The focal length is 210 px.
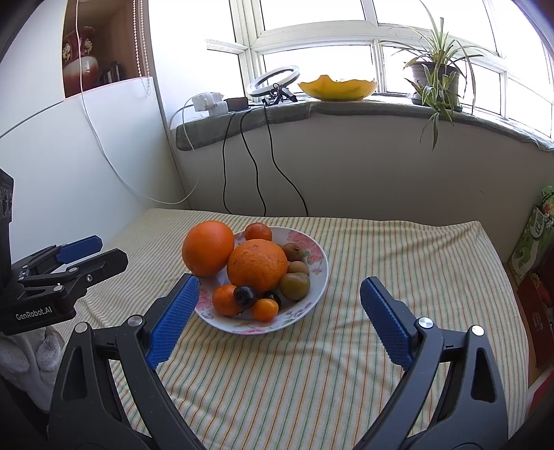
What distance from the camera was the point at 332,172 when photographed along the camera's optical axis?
48.3 cm

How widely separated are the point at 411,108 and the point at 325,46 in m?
0.882

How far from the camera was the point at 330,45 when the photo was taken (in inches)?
33.23

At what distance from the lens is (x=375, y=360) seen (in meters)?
0.159

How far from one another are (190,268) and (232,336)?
0.095 m

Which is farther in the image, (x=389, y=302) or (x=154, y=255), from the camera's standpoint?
(x=154, y=255)

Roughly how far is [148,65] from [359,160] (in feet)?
2.212

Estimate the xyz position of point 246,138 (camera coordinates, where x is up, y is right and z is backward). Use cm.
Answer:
(19.8, -7.8, -49.1)

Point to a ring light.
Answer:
(273,80)

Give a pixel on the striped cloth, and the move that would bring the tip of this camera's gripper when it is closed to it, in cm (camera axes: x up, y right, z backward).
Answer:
[398,249], offset (-0.8, 17.5, -14.7)

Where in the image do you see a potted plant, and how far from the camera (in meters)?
(434, 74), 0.237 meters

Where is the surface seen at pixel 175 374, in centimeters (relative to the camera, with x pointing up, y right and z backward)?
(-17.0, -11.3, -16.7)

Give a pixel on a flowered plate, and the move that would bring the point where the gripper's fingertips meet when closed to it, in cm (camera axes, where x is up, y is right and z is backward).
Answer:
(320,273), offset (-2.7, 4.8, -11.2)

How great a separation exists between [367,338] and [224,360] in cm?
15.2

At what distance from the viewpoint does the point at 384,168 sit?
0.433 metres

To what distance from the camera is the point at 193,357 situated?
187 mm

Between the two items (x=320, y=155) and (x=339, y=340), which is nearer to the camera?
(x=339, y=340)

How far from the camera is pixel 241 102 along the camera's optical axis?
1.739 ft

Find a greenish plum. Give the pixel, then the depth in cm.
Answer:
(294, 285), 21.9 cm

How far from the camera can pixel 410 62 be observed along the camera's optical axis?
11.75 inches

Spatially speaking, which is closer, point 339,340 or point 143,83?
point 339,340

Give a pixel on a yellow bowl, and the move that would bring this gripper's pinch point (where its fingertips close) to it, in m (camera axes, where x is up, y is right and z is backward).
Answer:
(337, 88), offset (0.311, 0.124, -0.246)

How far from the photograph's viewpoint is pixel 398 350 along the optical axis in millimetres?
61
